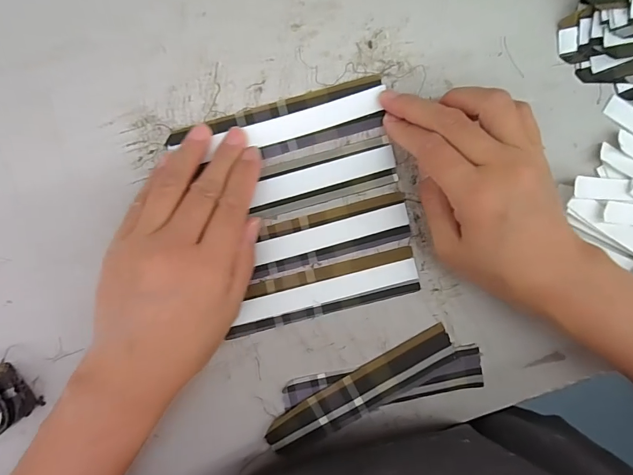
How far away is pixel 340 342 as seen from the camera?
27.5 cm

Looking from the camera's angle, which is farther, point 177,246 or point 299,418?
point 299,418

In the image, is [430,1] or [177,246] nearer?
[177,246]

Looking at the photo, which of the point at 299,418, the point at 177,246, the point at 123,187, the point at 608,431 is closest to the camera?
the point at 177,246

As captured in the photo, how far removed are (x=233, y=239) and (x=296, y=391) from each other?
120 mm

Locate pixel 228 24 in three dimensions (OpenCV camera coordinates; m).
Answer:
(-0.054, -0.130, 0.243)

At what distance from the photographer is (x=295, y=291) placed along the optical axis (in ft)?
0.886

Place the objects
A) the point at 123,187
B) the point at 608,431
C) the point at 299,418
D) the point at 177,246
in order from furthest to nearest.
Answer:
the point at 608,431 > the point at 299,418 > the point at 123,187 > the point at 177,246

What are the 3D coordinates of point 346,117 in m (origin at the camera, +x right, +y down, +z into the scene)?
(0.019, -0.078, 0.257)

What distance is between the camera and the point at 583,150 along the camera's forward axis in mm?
277

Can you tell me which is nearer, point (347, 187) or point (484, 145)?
point (484, 145)

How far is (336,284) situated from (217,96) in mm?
144

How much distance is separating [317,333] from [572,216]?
193 mm

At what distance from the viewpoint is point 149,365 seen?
20.6 cm

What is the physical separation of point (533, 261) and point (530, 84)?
0.126 metres

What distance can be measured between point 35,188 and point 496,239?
277 mm

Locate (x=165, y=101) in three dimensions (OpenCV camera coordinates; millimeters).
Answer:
(-93, -84, 246)

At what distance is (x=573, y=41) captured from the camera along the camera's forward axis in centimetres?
26.3

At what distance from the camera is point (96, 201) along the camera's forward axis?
0.818 feet

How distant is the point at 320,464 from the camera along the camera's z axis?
24.9 centimetres

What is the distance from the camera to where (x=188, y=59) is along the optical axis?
0.243 meters

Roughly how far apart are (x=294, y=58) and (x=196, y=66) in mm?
60

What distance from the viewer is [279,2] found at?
0.801 ft
